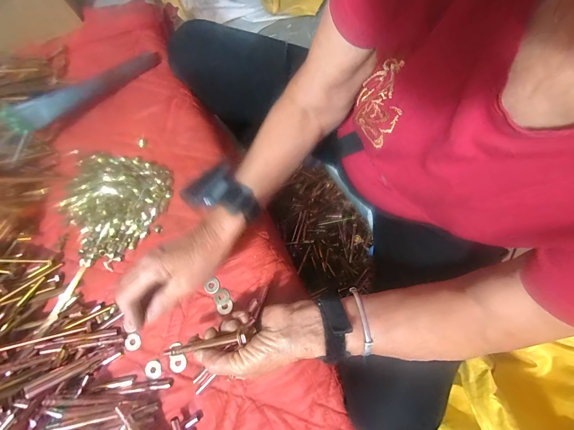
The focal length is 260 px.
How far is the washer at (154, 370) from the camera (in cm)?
35.4
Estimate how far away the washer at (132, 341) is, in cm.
36.9
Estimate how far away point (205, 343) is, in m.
0.284
